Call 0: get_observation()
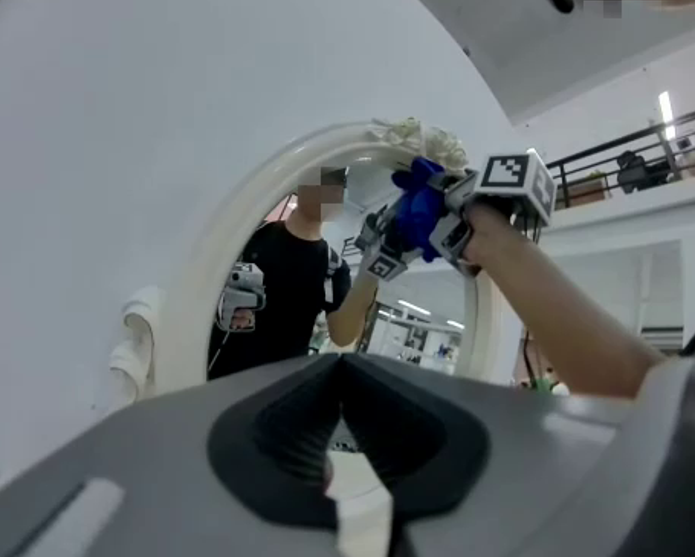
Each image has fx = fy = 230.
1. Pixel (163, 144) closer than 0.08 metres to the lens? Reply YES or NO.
NO
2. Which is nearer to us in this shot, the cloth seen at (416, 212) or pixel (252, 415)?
pixel (252, 415)
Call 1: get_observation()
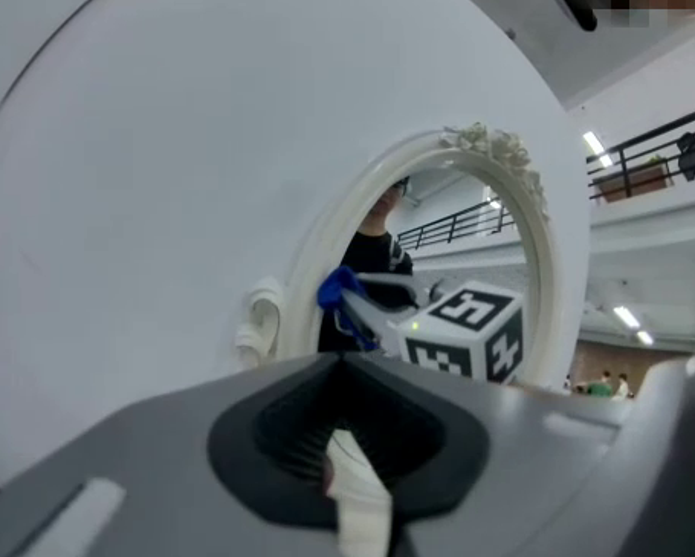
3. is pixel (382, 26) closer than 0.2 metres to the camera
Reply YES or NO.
NO
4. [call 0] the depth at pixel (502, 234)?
0.229 metres
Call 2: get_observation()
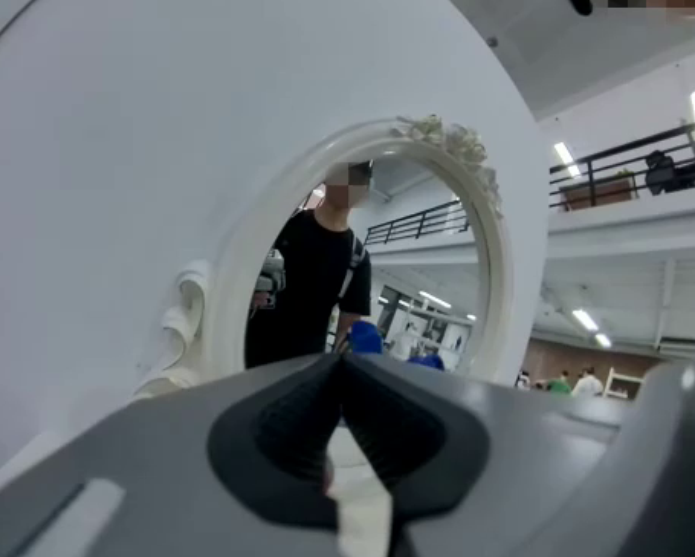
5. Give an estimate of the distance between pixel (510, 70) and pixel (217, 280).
4.999 metres
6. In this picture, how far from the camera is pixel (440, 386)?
0.079 metres
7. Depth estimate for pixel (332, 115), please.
0.294 metres
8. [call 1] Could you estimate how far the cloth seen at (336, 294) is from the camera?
0.275 metres
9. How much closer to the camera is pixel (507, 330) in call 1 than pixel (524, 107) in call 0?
2.469 metres
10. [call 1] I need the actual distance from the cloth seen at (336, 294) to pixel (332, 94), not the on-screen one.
0.304 metres
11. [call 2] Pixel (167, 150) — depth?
0.219 metres
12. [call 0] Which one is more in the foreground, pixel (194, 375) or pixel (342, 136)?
pixel (194, 375)
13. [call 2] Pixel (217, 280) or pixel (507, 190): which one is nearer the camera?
pixel (217, 280)
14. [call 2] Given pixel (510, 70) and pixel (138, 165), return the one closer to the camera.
pixel (138, 165)
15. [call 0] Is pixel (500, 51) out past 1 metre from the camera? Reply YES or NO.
YES
